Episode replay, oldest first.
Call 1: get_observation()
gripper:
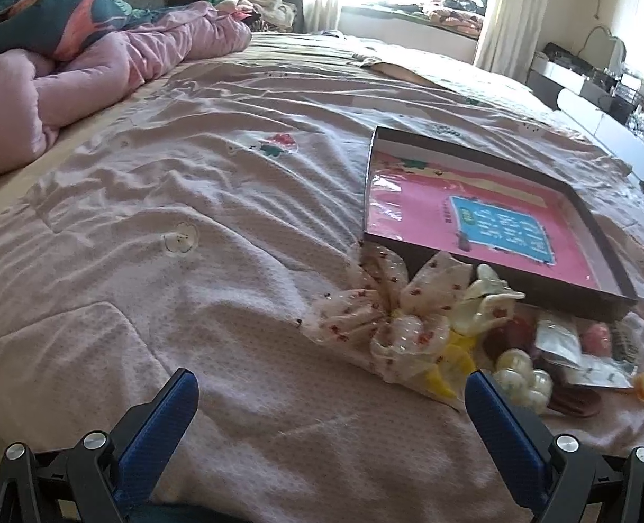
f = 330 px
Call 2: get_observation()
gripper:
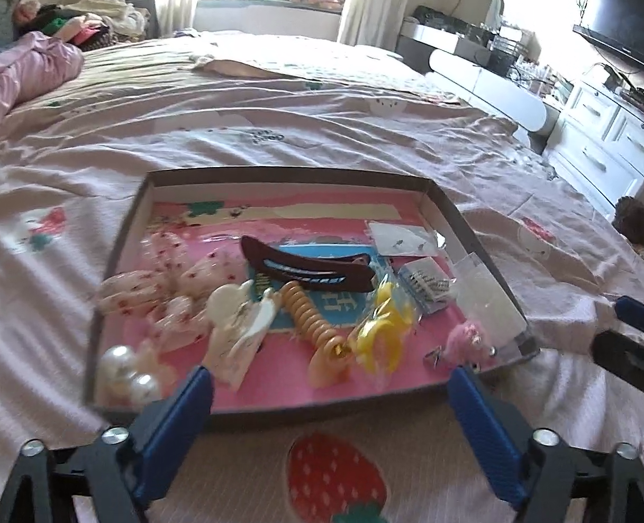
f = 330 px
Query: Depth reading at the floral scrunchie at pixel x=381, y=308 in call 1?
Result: Around 0.195 meters
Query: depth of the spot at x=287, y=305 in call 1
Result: Around 0.204 meters
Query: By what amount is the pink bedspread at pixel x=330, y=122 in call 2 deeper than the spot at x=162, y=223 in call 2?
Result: Around 0.199 meters
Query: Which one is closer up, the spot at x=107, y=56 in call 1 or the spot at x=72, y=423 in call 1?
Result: The spot at x=72, y=423 in call 1
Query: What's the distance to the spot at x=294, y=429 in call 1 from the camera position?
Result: Around 0.158 meters
